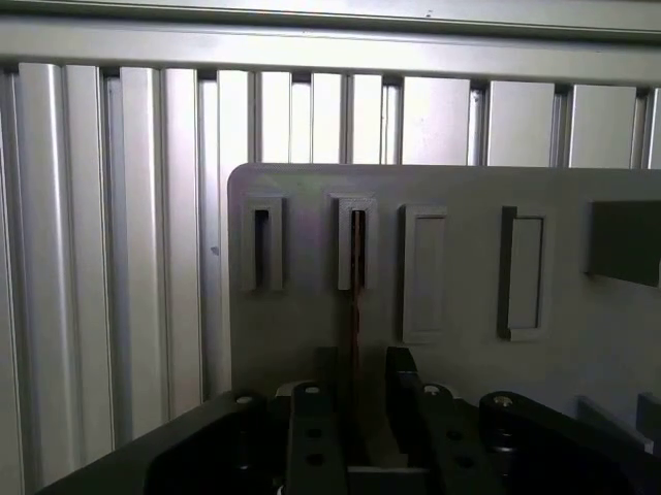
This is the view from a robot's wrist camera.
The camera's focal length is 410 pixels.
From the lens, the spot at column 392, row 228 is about 0.173 m away.
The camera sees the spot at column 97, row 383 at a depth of 0.181 m.
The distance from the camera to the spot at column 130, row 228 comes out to 0.176 m.
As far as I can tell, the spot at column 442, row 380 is 0.183 m from the camera.
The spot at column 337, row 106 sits 0.177 m from the camera.
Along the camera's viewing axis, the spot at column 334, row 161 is 0.178 m out.
